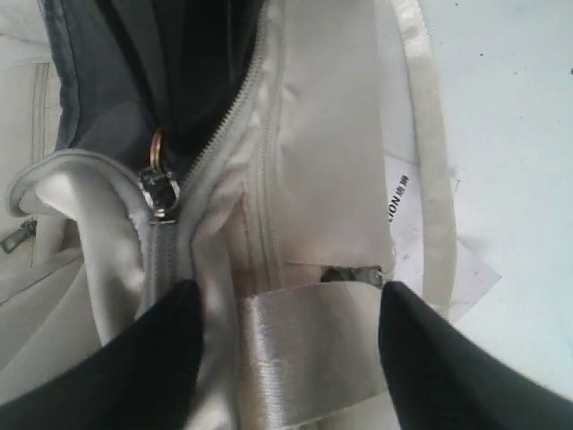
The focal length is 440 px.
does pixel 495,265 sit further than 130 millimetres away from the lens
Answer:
yes
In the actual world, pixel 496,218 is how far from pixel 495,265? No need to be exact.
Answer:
29 millimetres
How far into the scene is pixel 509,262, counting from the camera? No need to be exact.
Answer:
266 millimetres
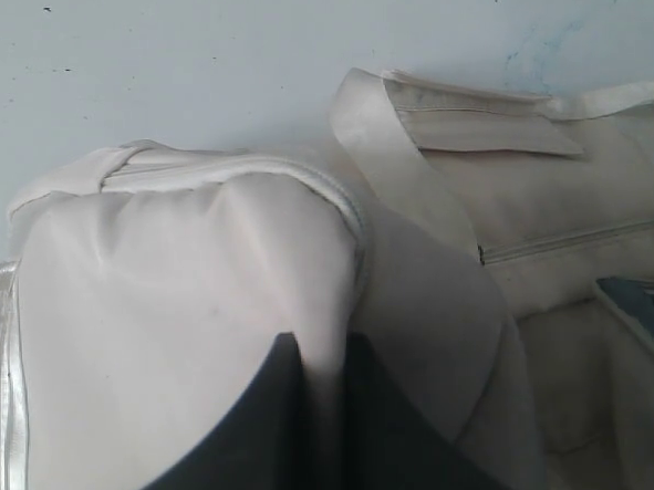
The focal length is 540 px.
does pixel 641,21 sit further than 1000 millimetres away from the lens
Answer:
no
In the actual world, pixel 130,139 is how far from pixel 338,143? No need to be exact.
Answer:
130 millimetres
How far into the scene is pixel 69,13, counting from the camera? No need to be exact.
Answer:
364 millimetres
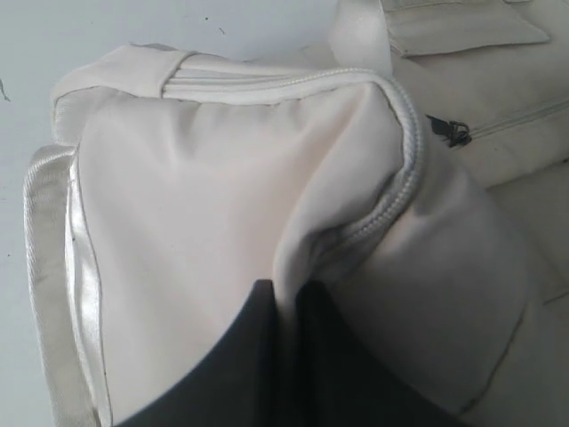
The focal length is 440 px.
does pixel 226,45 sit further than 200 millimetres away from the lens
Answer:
yes
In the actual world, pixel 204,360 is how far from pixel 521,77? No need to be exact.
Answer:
316 millimetres
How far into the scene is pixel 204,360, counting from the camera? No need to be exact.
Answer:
79 millimetres
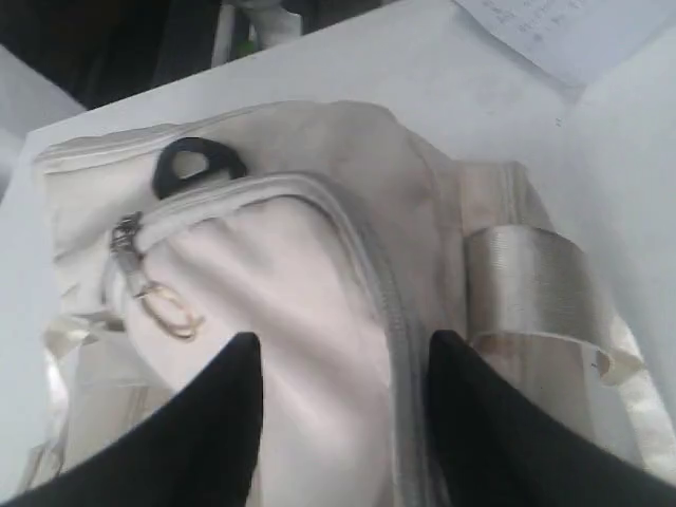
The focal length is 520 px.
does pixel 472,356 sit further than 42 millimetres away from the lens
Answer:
yes
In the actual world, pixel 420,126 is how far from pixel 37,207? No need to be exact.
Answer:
413 millimetres
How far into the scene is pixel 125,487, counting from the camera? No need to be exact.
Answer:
63 millimetres
